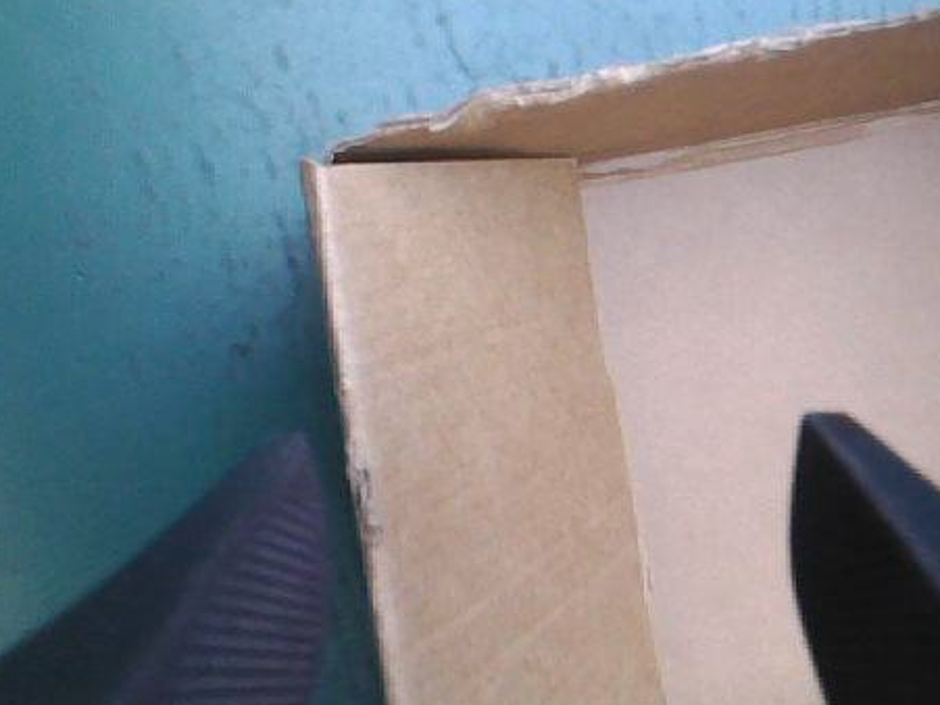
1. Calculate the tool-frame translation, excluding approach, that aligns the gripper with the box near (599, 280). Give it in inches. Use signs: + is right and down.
(+0.6, +2.0)
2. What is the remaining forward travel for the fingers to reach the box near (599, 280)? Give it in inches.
7.0
